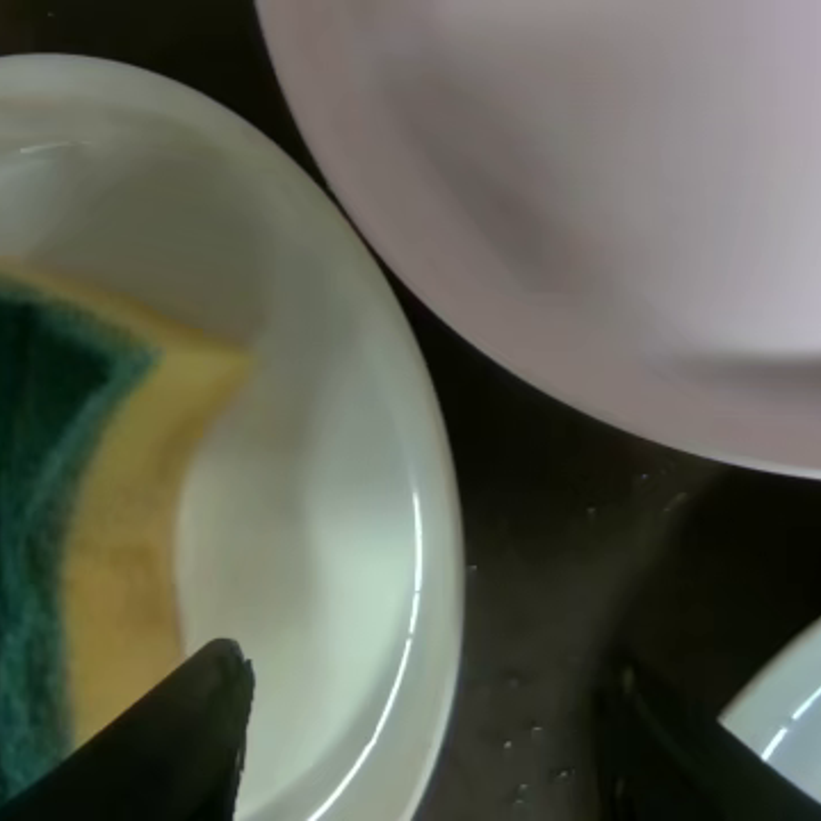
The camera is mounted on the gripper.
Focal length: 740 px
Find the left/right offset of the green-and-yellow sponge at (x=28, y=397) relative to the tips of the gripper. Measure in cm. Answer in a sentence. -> To line the gripper up with the green-and-yellow sponge at (x=28, y=397), it needs to move 6.5 cm left.
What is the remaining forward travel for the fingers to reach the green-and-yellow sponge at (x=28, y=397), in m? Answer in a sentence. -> The fingertips would draw level with the green-and-yellow sponge at (x=28, y=397) after a forward move of 0.041 m.
